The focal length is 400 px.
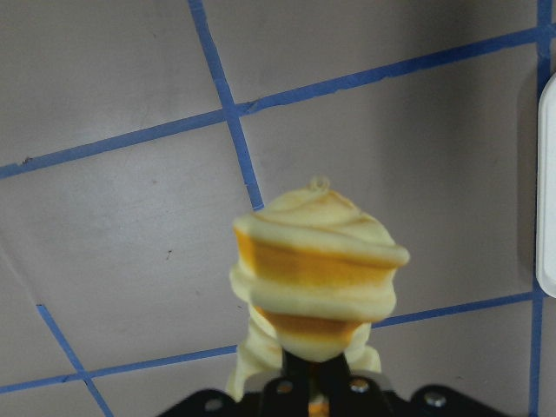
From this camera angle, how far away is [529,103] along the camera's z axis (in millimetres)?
311

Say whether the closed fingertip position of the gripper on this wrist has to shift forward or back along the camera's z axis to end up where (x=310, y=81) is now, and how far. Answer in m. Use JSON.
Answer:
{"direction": "forward", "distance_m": 0.148}

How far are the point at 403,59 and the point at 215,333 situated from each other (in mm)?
312

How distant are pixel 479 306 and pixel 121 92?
37.8 cm

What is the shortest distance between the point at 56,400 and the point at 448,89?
0.528 meters

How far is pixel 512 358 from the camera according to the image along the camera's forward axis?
1.391ft

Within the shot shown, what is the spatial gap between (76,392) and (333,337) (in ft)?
1.458

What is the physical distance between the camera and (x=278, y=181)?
34.4 cm

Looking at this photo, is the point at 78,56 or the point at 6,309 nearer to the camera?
the point at 78,56

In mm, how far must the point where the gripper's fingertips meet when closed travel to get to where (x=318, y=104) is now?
209

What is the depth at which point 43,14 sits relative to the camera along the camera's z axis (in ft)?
0.959

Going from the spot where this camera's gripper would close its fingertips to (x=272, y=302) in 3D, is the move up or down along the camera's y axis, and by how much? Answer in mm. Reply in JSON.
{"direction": "up", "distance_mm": 26}

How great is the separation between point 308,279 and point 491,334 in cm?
35.8

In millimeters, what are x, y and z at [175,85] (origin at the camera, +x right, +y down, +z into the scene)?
(-81, -95, 312)

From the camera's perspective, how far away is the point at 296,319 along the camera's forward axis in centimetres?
13.7

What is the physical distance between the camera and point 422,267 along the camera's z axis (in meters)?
0.378

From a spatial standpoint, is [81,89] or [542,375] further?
[542,375]

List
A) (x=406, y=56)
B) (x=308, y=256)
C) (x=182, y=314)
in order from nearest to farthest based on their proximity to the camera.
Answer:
(x=308, y=256)
(x=406, y=56)
(x=182, y=314)

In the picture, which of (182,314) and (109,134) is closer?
(109,134)

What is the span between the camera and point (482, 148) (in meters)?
0.327

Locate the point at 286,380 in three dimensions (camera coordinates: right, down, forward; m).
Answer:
(0.002, 0.049, 0.116)

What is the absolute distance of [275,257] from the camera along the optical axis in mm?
136

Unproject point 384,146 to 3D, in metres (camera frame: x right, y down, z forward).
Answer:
(0.085, -0.051, 0.329)

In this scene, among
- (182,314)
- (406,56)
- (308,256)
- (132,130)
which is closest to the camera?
(308,256)

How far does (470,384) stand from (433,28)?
14.57 inches

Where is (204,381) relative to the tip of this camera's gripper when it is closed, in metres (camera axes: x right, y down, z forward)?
(-0.096, 0.135, 0.290)

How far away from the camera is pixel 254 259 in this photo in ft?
0.456
